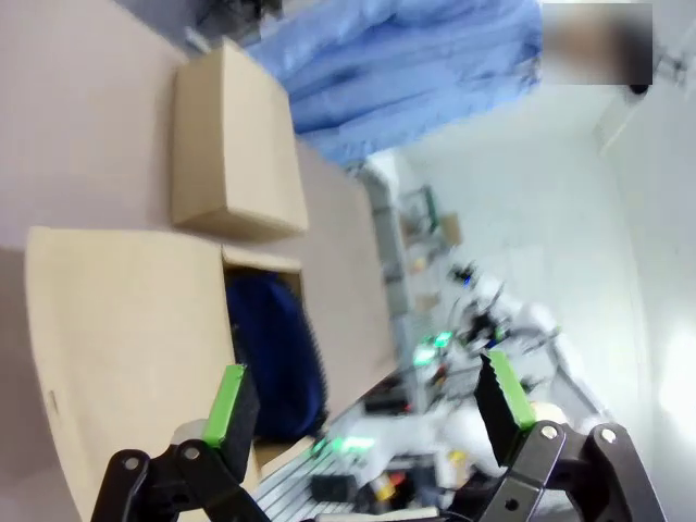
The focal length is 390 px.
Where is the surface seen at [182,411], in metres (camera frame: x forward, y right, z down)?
(0.282, -0.133, 0.116)

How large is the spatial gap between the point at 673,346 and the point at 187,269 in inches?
132.84

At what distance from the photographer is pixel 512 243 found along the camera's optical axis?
348.7cm

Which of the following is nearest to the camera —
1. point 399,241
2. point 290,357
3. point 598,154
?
point 290,357

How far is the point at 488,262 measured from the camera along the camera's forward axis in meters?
3.556

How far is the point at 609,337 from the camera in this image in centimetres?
293.2

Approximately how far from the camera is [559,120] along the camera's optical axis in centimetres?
321.0

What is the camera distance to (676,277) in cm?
221.6

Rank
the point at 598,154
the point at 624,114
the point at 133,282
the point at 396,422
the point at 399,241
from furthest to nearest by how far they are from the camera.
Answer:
the point at 598,154 > the point at 624,114 > the point at 399,241 > the point at 396,422 > the point at 133,282

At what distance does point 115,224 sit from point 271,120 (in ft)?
0.868

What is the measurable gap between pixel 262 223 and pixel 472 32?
556 millimetres

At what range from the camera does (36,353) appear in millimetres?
183

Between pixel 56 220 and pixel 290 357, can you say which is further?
pixel 290 357

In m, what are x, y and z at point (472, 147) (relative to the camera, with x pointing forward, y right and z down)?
(3.743, 1.263, -1.210)

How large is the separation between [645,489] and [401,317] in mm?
1972

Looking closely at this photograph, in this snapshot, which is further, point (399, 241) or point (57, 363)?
point (399, 241)

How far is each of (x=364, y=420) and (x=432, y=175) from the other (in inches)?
129.95

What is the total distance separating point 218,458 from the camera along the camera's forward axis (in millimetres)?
89

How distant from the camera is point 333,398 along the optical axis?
0.732 m

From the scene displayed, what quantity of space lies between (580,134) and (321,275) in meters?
3.790

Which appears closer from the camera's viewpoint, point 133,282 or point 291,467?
point 133,282

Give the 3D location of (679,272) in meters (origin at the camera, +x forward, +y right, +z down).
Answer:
(2.191, 2.462, 0.042)

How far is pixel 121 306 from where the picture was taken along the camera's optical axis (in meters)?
0.256
